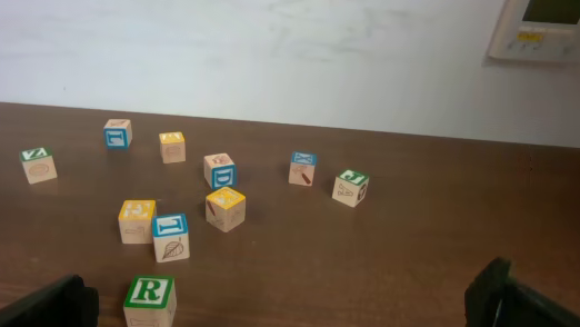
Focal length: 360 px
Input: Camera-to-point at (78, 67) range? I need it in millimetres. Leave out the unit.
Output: 568
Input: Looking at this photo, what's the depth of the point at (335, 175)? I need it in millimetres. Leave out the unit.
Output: 496
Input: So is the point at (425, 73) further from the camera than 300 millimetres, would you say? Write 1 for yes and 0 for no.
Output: 1
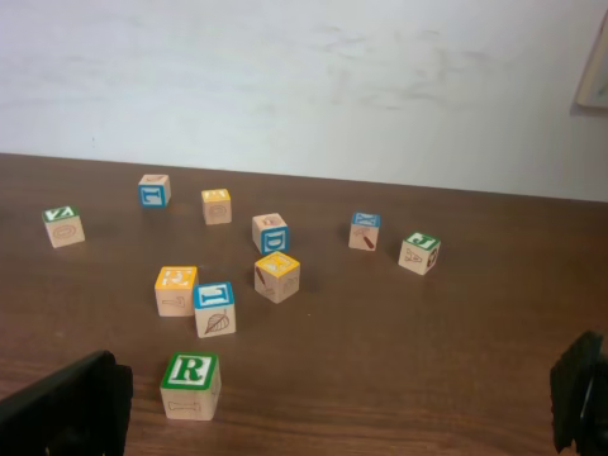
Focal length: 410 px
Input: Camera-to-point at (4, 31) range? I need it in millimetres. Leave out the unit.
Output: 557
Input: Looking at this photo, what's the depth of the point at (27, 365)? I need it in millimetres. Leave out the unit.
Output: 304
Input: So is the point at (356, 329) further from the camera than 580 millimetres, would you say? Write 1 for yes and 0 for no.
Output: 0
